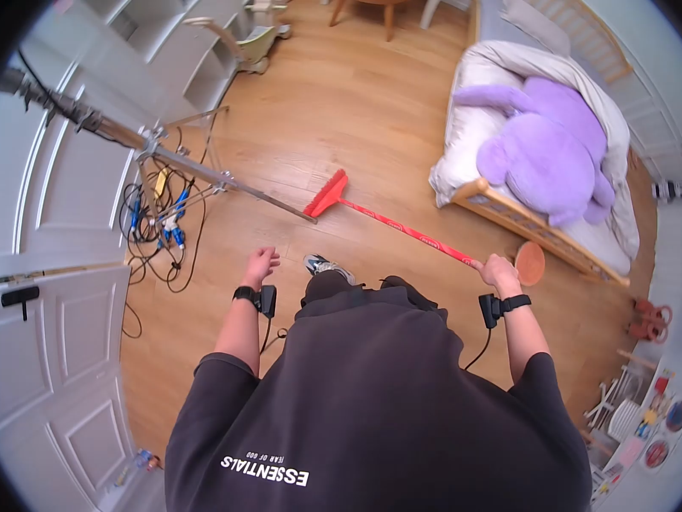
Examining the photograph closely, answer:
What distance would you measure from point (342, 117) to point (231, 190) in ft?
2.561

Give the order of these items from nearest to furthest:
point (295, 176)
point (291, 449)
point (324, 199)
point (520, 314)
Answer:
point (291, 449)
point (520, 314)
point (324, 199)
point (295, 176)

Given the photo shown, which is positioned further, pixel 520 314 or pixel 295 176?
pixel 295 176

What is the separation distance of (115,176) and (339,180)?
140.3cm

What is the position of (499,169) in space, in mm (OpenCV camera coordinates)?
(662, -377, 924)

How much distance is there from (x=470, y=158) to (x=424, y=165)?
498 millimetres

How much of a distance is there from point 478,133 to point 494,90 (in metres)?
0.257

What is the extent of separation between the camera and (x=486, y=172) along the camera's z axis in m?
0.964

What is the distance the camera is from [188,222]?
1.399m

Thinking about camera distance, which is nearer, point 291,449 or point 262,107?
point 291,449

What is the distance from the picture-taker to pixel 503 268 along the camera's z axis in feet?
1.565

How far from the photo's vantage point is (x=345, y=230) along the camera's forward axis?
146.5 cm

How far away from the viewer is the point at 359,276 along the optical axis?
1.381m

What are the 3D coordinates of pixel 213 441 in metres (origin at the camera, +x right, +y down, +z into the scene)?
(-0.138, 0.192, 0.201)

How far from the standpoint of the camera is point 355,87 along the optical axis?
4.644 ft

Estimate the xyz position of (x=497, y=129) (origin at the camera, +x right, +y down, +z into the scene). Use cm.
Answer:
(73.4, -61.5, 98.1)

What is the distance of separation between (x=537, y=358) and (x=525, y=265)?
1346 millimetres

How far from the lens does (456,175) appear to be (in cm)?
106.6

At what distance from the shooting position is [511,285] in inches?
17.09

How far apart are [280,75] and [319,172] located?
760 mm

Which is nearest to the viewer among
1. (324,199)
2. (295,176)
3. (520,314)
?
(520,314)

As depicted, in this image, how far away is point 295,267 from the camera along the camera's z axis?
138.1 centimetres
